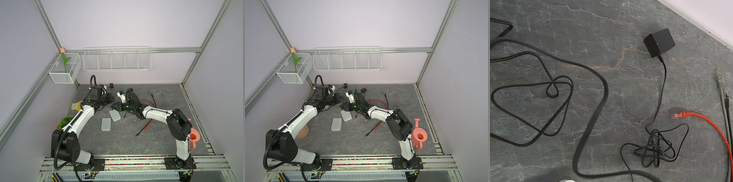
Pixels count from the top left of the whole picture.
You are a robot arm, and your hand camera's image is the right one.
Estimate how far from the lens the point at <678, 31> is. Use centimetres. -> 43.2 centimetres
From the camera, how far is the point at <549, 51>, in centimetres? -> 30.4 centimetres
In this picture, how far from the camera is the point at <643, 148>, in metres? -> 0.313 metres
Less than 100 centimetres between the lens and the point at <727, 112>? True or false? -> true
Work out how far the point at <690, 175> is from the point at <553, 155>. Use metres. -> 0.240 metres
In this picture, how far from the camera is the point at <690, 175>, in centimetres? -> 34.1 centimetres
